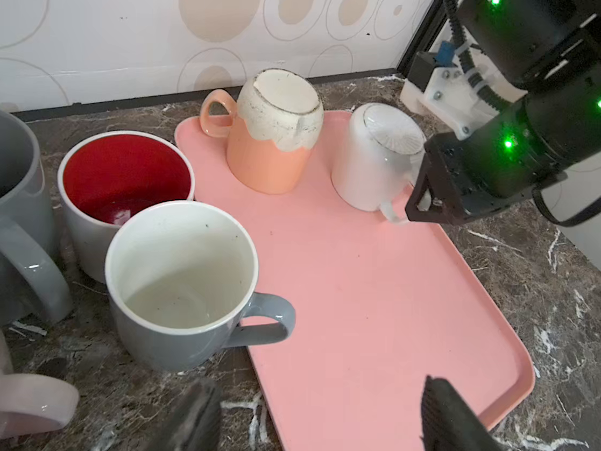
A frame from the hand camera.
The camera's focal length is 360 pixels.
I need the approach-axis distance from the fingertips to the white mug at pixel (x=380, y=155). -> 11.4 in
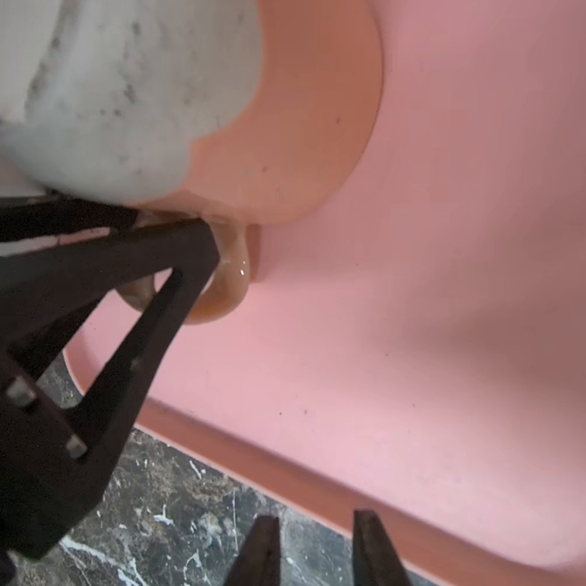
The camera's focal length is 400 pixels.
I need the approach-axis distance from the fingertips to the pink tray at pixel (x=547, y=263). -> 1.8 in
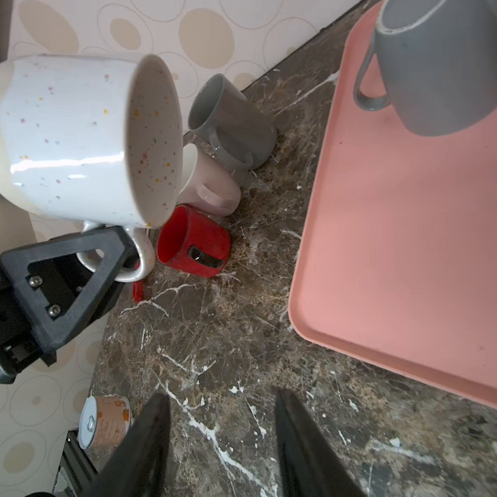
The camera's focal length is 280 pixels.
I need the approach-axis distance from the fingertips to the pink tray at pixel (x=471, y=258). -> 4.6 in
